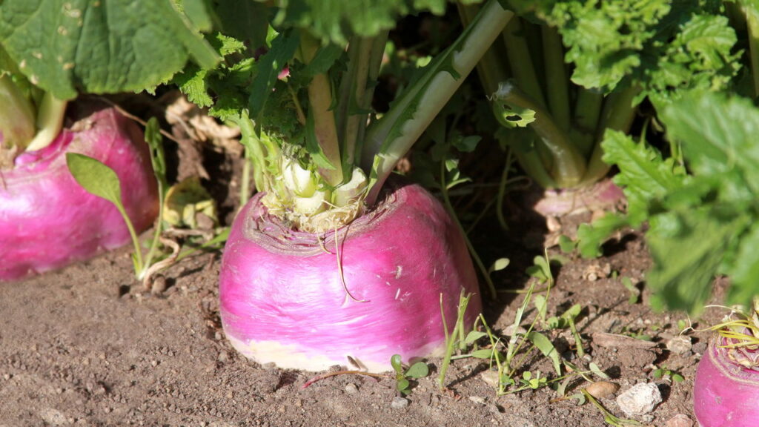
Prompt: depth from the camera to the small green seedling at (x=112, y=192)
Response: 22.6 in.

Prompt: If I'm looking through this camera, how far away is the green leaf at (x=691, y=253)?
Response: 15.7 in.

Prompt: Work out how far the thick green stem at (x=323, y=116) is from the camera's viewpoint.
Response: 19.6 in.

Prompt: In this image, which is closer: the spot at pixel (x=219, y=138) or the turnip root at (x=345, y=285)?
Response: The turnip root at (x=345, y=285).

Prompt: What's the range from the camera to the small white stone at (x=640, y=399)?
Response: 19.5 in.

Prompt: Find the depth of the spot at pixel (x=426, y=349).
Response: 20.6 in.

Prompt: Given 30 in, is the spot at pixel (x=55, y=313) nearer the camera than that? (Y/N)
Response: Y.

